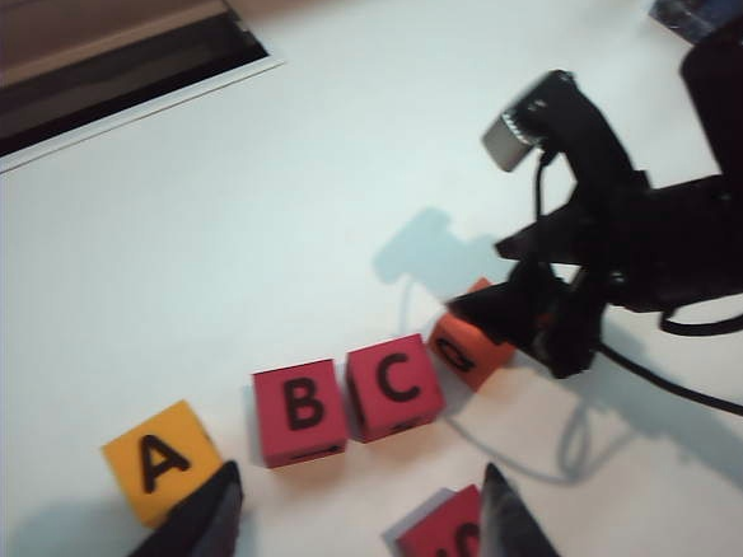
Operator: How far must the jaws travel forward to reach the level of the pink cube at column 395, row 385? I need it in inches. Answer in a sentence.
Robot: The approach depth from the fingertips to the pink cube at column 395, row 385 is about 8.4 in.
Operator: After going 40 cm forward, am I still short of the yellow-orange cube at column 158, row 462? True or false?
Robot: False
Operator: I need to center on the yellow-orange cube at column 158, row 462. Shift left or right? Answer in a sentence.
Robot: To reach the yellow-orange cube at column 158, row 462, the hand has to go left.
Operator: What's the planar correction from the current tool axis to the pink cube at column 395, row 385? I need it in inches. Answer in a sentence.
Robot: To line the gripper up with the pink cube at column 395, row 385 in its own frame, it should move 0.3 in to the left and 6.7 in down.
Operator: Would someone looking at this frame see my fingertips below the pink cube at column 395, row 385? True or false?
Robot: True.
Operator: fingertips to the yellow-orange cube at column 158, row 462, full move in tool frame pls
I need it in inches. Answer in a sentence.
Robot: The hand-frame displacement from the fingertips to the yellow-orange cube at column 158, row 462 is 5.4 in to the left, 7.1 in down and 6.4 in forward.
